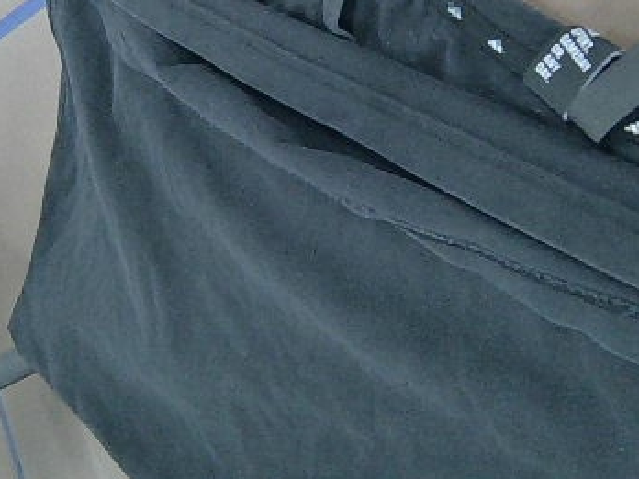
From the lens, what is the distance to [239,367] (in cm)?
44.0

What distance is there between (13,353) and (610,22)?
49.4 centimetres

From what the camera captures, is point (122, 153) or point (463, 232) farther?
point (122, 153)

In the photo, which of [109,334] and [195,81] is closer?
[195,81]

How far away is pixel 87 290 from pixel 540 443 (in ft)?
0.99

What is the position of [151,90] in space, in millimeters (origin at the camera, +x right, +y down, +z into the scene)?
(-85, -75, 427)

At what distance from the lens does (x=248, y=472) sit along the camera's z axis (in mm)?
456

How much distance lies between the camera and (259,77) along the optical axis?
1.187 ft

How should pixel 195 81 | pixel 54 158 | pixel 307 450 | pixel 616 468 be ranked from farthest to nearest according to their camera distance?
pixel 54 158
pixel 307 450
pixel 195 81
pixel 616 468

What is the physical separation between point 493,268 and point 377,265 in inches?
2.27

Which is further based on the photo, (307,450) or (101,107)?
(101,107)

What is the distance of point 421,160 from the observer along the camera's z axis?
1.031 ft

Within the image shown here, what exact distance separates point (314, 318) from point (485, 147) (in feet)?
0.41

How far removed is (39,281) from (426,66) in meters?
0.34

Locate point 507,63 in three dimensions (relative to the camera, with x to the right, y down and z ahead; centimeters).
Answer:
(6.5, -6.1, 29.0)

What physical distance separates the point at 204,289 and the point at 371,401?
0.11m

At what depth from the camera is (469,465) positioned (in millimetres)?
347

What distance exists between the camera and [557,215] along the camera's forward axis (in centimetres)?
27.8

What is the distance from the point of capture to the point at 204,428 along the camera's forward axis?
474 millimetres

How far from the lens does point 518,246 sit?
0.955ft

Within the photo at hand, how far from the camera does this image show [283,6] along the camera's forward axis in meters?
0.35

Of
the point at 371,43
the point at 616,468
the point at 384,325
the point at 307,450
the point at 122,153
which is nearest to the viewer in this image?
the point at 616,468

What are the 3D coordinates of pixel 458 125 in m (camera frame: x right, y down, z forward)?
(0.050, -0.041, 0.306)
